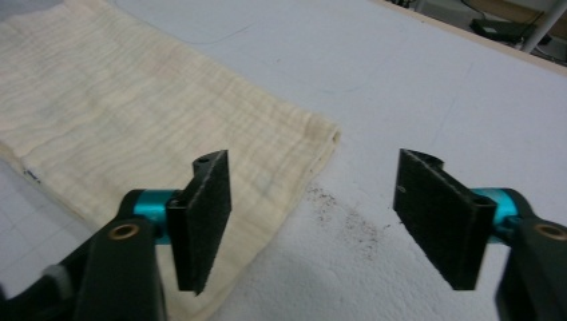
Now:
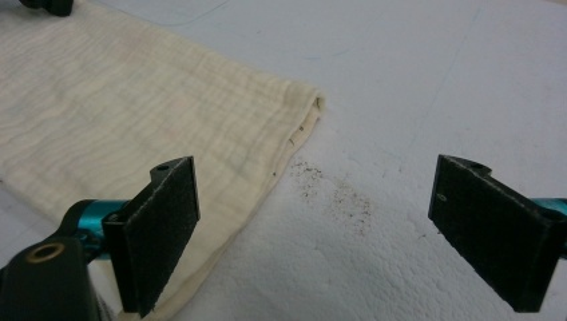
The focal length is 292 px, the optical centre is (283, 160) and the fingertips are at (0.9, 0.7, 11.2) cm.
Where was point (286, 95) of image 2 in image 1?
[307, 127]
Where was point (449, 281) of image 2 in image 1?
[444, 306]
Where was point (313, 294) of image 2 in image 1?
[327, 310]
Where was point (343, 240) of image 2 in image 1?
[353, 262]
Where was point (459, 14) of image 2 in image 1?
[457, 64]
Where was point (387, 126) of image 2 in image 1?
[392, 162]
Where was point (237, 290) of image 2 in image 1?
[259, 302]
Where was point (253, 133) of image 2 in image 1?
[277, 159]
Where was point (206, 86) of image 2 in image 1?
[233, 109]
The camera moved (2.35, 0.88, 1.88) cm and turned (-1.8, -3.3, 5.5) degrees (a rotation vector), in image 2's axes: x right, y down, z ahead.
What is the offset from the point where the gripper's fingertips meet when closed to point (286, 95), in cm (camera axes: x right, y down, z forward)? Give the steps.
Match in image 1: (307, 127)
Lens distortion: small
With the camera's turn undone = (307, 127) rotated by (1.8, 3.3, -5.5) degrees = (320, 114)
Parallax in x = 320 - 286 = 34 px
Pixels from centre = 320 - 283 = 37 px
Depth = (focal length · move right - pixels from centre · move ahead) / parallax = (292 · 2.35 - 37 · 1.88) / 34 = (686.2 - 69.56) / 34 = 616.64 / 34 = 18.1 cm
Right of the camera = (x - centre x) · depth / focal length = (286 - 283) · 18.1 / 292 = 0.2 cm
Down from the camera = (y - centre y) · depth / focal length = (95 - 160) · 18.1 / 292 = -4.0 cm
From the fingertips = (right, down, depth) - fingertips = (0.2, -4.0, 18.1) - (0.9, 0.7, 11.2) = (-0.7, -4.7, 6.9) cm
Between the fingers? no
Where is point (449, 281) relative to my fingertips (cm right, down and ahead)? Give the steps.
Match in image 1: (444, 306)
Lens distortion: small
With the camera's turn undone = (444, 306) rotated by (1.8, 3.3, -5.5) degrees = (477, 283)
Parallax in x = 477 - 449 = 28 px
Pixels from centre = 477 - 283 = 194 px
Depth = (focal length · move right - pixels from centre · move ahead) / parallax = (292 · 2.35 - 194 · 1.88) / 28 = (686.2 - 364.72) / 28 = 321.48 / 28 = 11.5 cm
Right of the camera = (x - centre x) · depth / focal length = (449 - 283) · 11.5 / 292 = 6.5 cm
Down from the camera = (y - centre y) · depth / focal length = (281 - 160) · 11.5 / 292 = 4.8 cm
From the fingertips = (right, down, depth) - fingertips = (6.5, 4.8, 11.5) - (0.9, 0.7, 11.2) = (5.6, 4.1, 0.3) cm
Between the fingers? no
